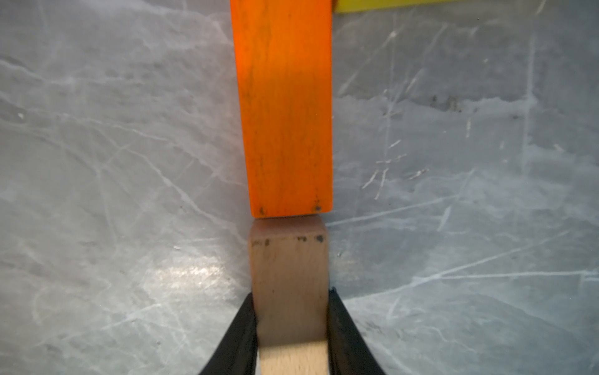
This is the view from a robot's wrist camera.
To line the gripper up with the plain tan block at (x=289, y=269), it should move 0 cm left and 3 cm up.
I can touch the orange block at (x=284, y=114) with my fingertips by moving 0 cm left, 8 cm up and 1 cm forward.
